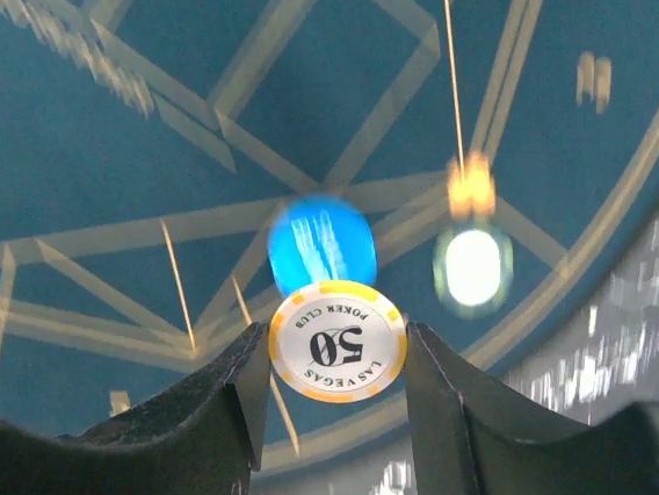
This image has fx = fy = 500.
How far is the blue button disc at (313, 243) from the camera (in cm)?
23.6
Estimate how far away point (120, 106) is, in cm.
22.5
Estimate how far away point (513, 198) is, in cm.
24.3
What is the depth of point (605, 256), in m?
0.253
